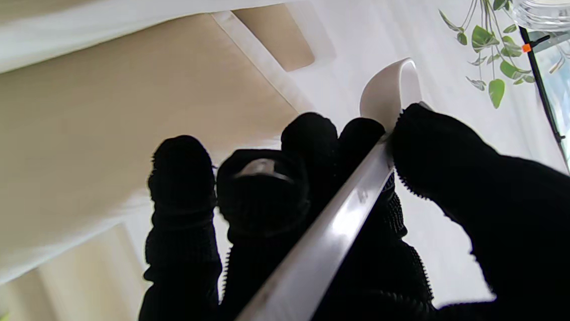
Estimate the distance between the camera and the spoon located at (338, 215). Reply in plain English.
The spoon located at (338, 215) sits about 7.0 cm away.
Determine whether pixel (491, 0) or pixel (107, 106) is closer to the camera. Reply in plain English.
Pixel (107, 106).
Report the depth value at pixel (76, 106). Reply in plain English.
32.5 cm, roughly.
